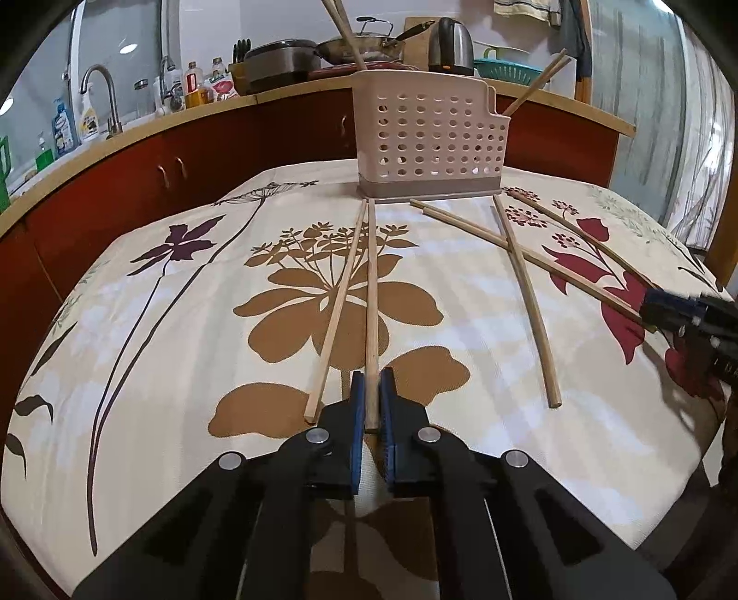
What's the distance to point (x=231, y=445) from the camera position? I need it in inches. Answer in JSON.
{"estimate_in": 4}
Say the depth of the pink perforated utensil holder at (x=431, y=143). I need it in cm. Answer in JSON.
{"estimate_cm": 26}
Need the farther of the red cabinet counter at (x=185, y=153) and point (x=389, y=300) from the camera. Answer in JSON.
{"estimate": "red cabinet counter at (x=185, y=153)"}
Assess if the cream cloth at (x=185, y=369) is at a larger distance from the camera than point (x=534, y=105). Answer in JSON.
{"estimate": false}
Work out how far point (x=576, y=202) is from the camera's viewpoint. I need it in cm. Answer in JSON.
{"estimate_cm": 33}
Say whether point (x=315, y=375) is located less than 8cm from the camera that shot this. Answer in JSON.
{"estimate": false}
